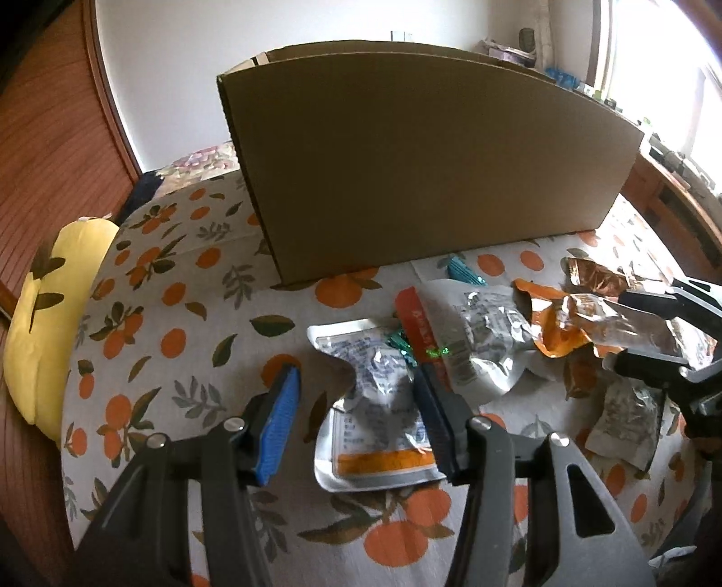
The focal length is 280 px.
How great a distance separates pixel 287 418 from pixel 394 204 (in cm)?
10.8

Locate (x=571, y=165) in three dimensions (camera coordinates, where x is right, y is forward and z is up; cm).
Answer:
(13.9, 12.5, 8.7)

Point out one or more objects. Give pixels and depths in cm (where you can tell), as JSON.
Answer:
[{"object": "grain bag", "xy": [627, 419]}, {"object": "red strip", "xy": [423, 329], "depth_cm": 12.6}, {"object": "yellow cushion", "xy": [49, 307]}, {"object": "small teal wrapper", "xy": [465, 271], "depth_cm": 15.6}, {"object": "orange band", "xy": [383, 461]}, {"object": "orange-print tablecloth", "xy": [181, 292], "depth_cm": 16.4}]

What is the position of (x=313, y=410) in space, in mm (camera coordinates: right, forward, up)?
(-21, 121, -52)

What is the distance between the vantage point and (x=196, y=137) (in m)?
1.41

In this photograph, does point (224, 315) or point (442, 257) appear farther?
point (442, 257)

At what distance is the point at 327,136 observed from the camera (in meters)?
0.09

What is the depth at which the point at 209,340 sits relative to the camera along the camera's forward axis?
0.14m

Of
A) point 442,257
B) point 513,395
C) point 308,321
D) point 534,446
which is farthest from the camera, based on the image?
point 442,257

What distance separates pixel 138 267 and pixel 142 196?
72.9 cm

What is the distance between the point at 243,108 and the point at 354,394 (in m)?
0.12

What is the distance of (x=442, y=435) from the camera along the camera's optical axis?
7.5 centimetres

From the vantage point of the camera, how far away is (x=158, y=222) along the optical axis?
219mm

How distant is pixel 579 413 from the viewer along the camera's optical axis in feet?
0.35

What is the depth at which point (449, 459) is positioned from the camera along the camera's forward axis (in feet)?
0.22

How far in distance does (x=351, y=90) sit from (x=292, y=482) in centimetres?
15.9

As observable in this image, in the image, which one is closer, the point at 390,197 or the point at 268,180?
the point at 268,180

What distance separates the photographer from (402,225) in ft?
0.47
